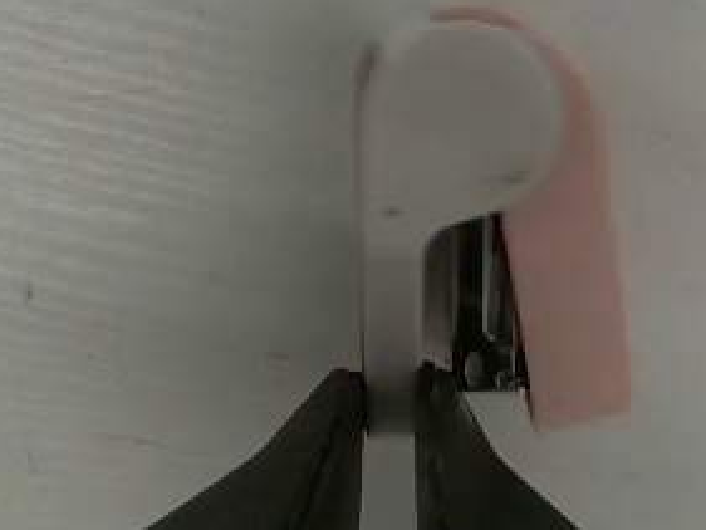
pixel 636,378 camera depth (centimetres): 17
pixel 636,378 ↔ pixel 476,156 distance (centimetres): 7
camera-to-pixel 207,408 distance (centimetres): 17
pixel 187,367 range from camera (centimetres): 17
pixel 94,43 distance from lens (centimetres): 15
